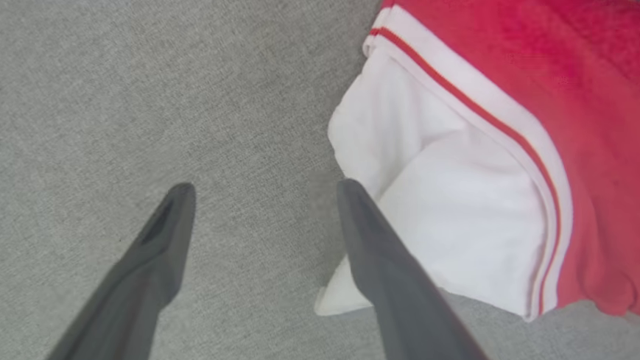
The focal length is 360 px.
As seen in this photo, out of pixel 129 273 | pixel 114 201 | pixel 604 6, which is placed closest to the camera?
pixel 129 273

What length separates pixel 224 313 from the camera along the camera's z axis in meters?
0.198

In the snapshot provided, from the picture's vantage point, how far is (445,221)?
0.543 ft

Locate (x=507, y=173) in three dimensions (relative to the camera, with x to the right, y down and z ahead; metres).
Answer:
(0.081, -0.003, 0.163)

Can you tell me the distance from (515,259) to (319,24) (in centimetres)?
14.2

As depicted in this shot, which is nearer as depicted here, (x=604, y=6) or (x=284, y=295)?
(x=604, y=6)

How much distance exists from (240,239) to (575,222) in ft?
0.514

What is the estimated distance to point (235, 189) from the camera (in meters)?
0.185

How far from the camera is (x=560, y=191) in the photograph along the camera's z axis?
0.535ft

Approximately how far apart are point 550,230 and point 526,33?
0.281 feet

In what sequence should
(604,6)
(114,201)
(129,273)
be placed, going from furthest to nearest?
(114,201)
(604,6)
(129,273)

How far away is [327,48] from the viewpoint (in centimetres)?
17.1

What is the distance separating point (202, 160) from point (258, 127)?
34 mm

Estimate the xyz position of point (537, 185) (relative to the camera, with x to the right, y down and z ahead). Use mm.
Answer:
(93, 2, 162)

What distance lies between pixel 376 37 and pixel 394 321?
0.128m

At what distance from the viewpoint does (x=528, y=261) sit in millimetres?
172

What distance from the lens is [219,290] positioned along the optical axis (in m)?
0.196

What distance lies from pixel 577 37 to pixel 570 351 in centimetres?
16.0

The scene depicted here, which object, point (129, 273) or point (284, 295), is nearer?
point (129, 273)

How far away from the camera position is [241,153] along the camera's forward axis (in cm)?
18.1

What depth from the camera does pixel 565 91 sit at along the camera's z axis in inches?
6.19

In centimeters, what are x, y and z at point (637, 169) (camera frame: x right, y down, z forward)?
(13.7, -0.5, 16.4)

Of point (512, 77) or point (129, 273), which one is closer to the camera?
point (129, 273)
